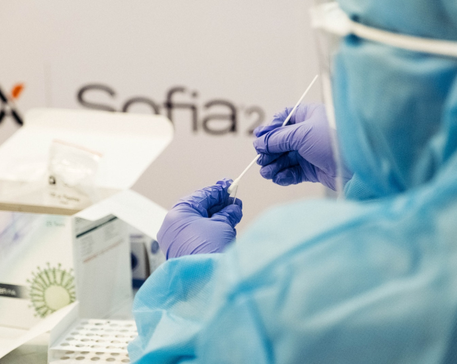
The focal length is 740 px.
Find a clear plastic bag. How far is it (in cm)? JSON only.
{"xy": [72, 173], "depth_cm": 79.4}
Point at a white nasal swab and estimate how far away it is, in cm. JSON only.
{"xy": [236, 181], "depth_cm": 74.1}
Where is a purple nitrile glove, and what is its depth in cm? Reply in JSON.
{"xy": [298, 148], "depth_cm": 75.9}
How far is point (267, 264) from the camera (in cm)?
42.8
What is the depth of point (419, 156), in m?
0.448
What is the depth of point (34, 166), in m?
0.836
